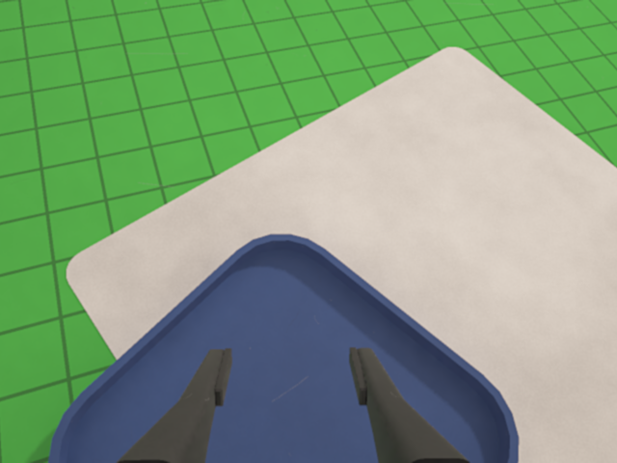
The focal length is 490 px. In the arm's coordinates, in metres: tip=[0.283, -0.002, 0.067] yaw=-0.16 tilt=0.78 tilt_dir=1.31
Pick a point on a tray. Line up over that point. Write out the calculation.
Tray: pixel (286, 368)
Where the gripper would land, going straight down: (278, 392)
Offset right in the picture ≈ 0.004 m
Offset up in the picture ≈ 0.009 m
Picture right, in the arm's axes = (cos(yaw), sin(yaw)) = (cos(-0.16), sin(-0.16)) = (0.987, -0.159)
Picture up, in the arm's axes = (-sin(yaw), cos(yaw)) = (0.159, 0.987)
Move = offset right · picture right + offset up · picture up = 0.004 · (0.987, -0.159) + 0.009 · (0.159, 0.987) = (0.005, 0.008) m
Target = tip + move = (0.283, -0.002) + (0.005, 0.008) = (0.288, 0.006) m
Distance to move = √(0.005² + 0.008²) = 0.009 m
Lined up already (within 0.02 m)? 0.009 < 0.02, so yes
